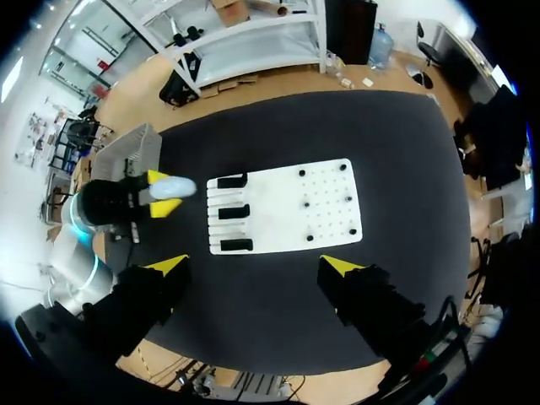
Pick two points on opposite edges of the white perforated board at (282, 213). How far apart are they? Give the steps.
True size ≈ 15.6 cm
Edges: (276, 169), (288, 251)
Size in pixels = sqrt((288 - 276)^2 + (251 - 169)^2) = 83 px
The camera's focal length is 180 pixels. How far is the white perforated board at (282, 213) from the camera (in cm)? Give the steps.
Depth = focal length * true size / size in pixels = 180 * 15.6 / 83 = 33.8 cm
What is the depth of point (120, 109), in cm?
191.5
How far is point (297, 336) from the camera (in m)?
0.278
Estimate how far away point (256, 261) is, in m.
0.325
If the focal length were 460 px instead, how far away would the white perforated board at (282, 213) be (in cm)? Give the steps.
Depth = focal length * true size / size in pixels = 460 * 15.6 / 83 = 86.5 cm
